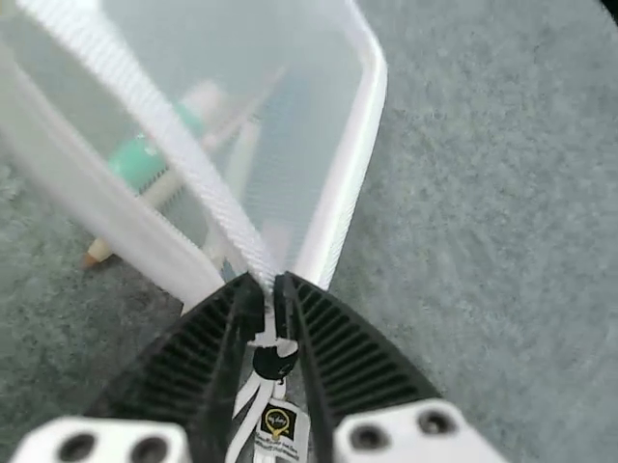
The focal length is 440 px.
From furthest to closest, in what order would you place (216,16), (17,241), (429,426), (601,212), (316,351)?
(601,212)
(216,16)
(17,241)
(316,351)
(429,426)

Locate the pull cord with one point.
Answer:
(263,405)

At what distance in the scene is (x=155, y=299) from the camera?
0.215m

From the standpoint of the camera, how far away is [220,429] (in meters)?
0.090

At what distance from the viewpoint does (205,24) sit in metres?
0.248

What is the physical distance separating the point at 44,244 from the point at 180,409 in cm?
16.1

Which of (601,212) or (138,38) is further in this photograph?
(601,212)

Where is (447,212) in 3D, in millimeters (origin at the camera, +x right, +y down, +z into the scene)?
(90, -9, 274)

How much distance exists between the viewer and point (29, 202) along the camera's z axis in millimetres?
208

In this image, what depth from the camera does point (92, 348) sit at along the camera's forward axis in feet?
0.665

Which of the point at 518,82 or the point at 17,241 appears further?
the point at 518,82

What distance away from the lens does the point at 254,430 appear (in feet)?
0.709

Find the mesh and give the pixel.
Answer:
[145, 164]

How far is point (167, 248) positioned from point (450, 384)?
0.192 m

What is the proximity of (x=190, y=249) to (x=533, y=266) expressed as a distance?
0.785ft

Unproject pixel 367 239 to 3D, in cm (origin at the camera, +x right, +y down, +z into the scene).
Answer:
(3.7, 0.8, 25.4)

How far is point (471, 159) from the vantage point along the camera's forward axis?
0.946 ft

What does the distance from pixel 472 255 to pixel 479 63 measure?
0.453ft

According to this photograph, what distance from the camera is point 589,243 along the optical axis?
30.2 cm
